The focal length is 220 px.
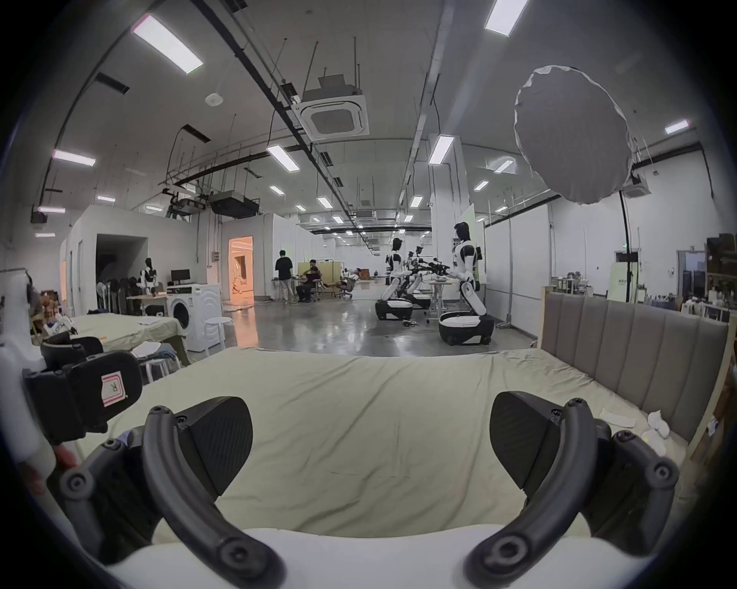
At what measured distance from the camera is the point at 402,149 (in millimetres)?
6387

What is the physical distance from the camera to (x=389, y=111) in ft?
14.708

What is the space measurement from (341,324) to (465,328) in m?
2.360

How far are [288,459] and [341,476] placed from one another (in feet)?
0.467

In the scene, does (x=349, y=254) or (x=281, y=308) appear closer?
(x=281, y=308)

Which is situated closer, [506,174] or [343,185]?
[506,174]

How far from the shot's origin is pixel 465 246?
8.165 ft

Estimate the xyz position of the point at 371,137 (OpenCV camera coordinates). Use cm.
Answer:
(11.0, -506.1, 586.6)

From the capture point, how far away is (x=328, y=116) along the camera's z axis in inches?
99.72

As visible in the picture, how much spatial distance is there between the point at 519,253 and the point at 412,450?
344.1 cm

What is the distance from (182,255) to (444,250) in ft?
28.405

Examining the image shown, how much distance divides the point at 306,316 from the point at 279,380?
4157mm

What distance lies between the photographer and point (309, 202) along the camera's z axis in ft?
27.658

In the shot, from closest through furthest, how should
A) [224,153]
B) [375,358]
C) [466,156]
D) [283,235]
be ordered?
[375,358]
[224,153]
[466,156]
[283,235]

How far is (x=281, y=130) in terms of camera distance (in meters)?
4.600

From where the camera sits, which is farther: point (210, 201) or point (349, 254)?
point (349, 254)

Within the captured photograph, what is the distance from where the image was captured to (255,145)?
5.113 metres

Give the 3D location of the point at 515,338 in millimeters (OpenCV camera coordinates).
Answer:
(2122, 632, 2661)

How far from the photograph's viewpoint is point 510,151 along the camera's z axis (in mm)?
5539

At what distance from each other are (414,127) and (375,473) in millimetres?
7295

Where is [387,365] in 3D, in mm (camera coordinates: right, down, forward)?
(93, 351, 1041)

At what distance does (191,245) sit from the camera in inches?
239.68

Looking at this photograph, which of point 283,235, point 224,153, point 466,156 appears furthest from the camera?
point 283,235
